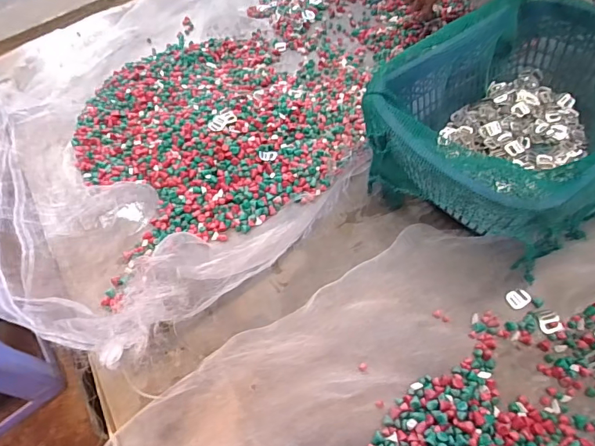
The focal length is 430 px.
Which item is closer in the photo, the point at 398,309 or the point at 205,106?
the point at 398,309

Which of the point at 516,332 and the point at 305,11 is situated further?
the point at 305,11

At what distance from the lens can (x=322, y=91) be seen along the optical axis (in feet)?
3.125

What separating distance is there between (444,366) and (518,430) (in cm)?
11.4

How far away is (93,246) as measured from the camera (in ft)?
2.602

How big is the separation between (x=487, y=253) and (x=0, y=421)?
0.894m

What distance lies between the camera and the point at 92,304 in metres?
0.731

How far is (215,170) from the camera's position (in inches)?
32.81

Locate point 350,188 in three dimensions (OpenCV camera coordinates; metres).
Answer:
(0.095, -0.063, 0.766)

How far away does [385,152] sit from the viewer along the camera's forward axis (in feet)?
2.153

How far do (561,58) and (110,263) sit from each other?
0.935m

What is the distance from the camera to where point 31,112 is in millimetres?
1042

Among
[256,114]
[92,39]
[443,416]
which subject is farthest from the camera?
[92,39]

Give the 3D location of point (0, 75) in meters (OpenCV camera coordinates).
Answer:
(-0.806, -0.401, 1.188)

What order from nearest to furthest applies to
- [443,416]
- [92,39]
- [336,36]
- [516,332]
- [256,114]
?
[443,416] → [516,332] → [256,114] → [336,36] → [92,39]

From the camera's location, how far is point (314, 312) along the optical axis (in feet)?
2.148

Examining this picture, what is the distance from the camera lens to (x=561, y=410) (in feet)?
1.846

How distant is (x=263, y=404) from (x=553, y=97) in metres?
0.771

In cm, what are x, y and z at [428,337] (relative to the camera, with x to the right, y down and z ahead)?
(19.3, 17.0, 63.6)

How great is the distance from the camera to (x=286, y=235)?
0.695 meters

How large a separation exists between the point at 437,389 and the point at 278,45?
88.4 cm

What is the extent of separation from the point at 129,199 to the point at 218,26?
618 millimetres

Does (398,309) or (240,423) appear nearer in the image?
(240,423)
